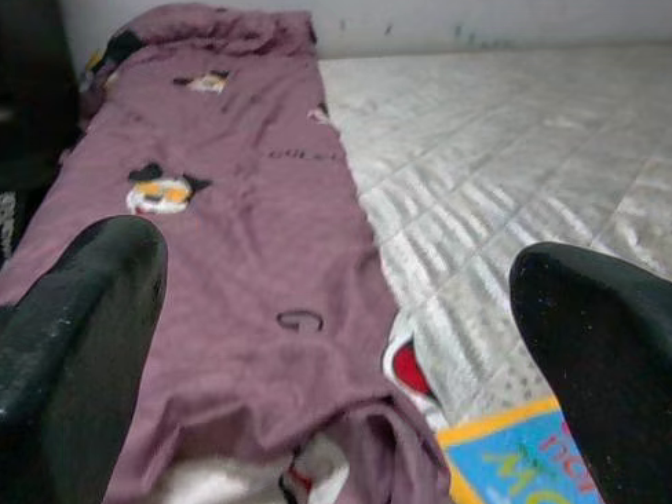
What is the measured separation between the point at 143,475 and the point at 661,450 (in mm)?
294

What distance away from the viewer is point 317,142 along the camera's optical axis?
2.731 feet

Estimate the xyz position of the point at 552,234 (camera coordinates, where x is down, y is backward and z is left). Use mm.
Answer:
(-20, -651, -249)

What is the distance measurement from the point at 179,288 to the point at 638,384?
502mm

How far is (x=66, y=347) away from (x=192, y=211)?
63.1 centimetres

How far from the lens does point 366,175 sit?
786 millimetres

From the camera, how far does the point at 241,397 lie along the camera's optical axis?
1.060 feet

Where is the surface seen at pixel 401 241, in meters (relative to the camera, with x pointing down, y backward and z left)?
(-0.012, -0.637, -0.073)

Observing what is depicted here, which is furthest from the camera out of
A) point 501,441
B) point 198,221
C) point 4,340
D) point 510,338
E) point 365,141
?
point 365,141

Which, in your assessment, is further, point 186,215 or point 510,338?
point 186,215

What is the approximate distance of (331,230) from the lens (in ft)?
1.999

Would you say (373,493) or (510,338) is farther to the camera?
(510,338)

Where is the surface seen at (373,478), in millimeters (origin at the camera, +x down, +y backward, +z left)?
(116, -293, -19)

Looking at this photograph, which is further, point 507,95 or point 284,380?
point 507,95

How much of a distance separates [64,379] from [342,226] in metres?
0.563

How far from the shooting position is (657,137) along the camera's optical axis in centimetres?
91.0

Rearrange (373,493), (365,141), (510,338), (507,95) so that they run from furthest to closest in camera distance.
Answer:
1. (507,95)
2. (365,141)
3. (510,338)
4. (373,493)

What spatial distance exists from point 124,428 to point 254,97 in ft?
3.155

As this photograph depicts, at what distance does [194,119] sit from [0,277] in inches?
17.42

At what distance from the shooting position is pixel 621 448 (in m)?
0.076

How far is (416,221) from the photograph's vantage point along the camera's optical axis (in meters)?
0.677

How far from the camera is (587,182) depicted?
2.522 ft

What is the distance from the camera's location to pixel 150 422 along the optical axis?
1.027 ft
